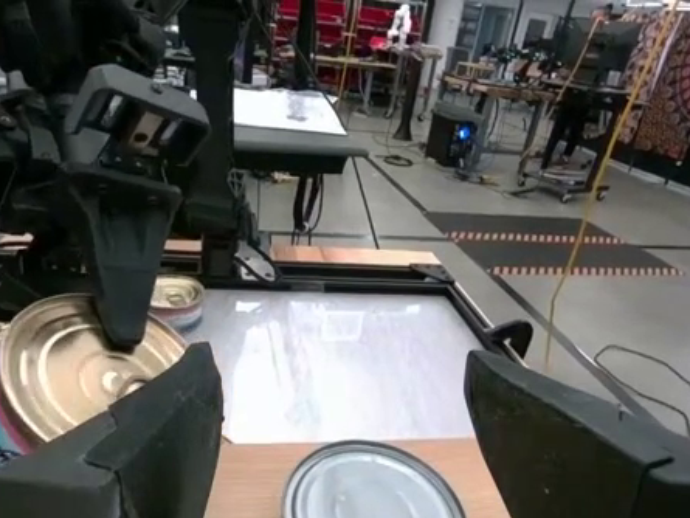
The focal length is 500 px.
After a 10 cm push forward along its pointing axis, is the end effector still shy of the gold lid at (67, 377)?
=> No
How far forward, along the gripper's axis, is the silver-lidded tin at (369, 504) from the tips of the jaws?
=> ~6.3 cm
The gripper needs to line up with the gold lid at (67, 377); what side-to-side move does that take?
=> Left by 10.5 cm
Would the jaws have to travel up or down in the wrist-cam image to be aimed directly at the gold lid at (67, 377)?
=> Down
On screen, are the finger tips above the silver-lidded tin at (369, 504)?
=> Yes
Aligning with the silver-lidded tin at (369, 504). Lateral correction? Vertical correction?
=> Right by 1.7 cm, down by 10.0 cm
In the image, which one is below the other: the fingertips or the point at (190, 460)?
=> The point at (190, 460)
